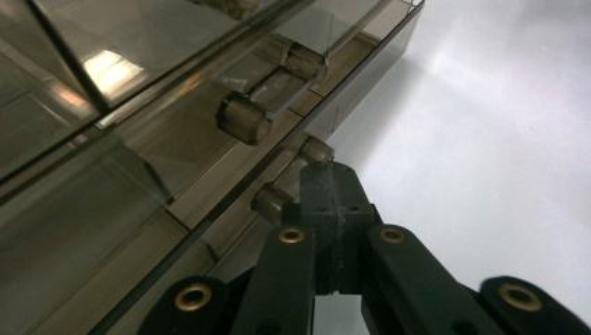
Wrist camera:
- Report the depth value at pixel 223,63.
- The camera is 2.6 in from pixel 223,63.
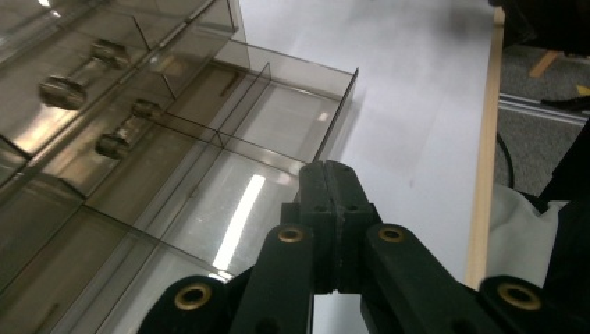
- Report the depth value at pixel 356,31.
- The camera is 11.0 in from pixel 356,31.
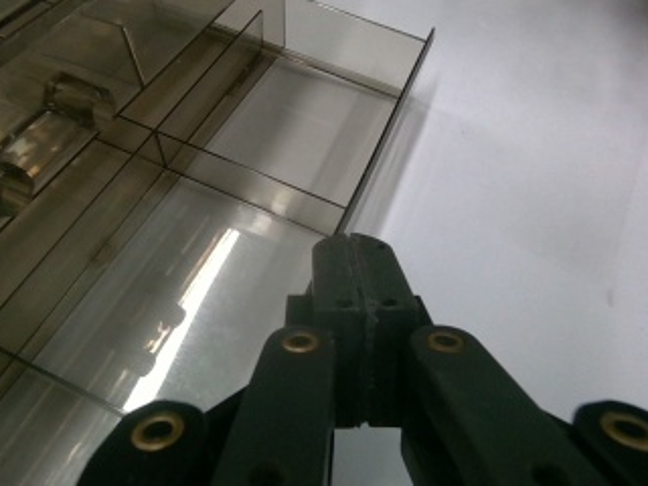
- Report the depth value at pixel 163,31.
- The camera is 4.6 in from pixel 163,31.
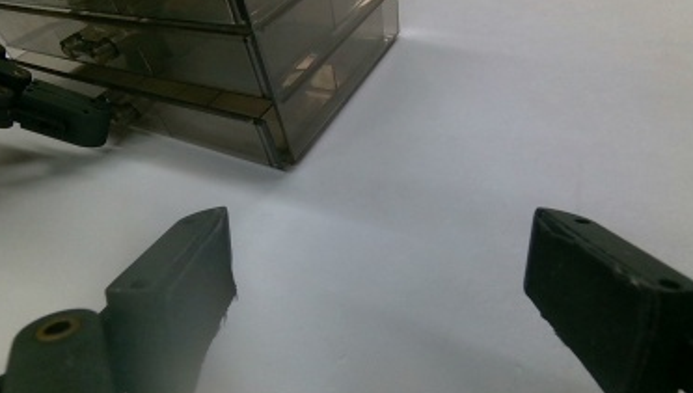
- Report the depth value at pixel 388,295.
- The camera is 5.9 in from pixel 388,295.
